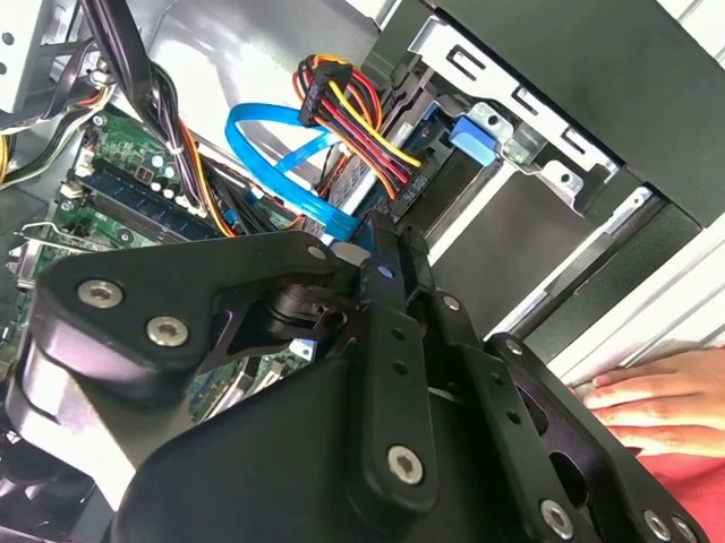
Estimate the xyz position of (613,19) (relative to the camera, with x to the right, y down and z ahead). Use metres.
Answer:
(0.072, -0.071, 0.127)

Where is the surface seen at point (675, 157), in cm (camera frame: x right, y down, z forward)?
(10.4, -3.6, 14.6)

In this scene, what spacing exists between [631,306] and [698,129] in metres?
0.29

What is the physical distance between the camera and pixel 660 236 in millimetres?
160

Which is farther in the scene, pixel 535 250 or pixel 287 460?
pixel 535 250

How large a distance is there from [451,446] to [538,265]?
0.14 metres

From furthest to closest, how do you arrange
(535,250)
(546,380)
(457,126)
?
(535,250) > (457,126) > (546,380)

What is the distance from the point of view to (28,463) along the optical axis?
31.6 centimetres

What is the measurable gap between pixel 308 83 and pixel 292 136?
0.15m

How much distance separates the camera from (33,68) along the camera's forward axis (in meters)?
0.15

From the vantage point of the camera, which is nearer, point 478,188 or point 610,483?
point 610,483

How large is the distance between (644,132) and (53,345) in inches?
6.53

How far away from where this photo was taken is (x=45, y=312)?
0.07m

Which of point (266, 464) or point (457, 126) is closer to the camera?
point (266, 464)

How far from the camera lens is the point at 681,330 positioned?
0.41m

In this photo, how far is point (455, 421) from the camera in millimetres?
91

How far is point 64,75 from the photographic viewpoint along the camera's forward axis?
0.22m

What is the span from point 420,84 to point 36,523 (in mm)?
371

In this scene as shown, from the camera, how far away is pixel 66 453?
76mm

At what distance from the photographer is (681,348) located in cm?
41.6

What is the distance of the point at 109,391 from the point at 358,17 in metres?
0.28

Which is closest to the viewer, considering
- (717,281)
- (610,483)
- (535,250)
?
(610,483)

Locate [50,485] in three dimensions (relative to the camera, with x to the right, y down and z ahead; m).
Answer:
(-0.221, 0.155, 0.316)
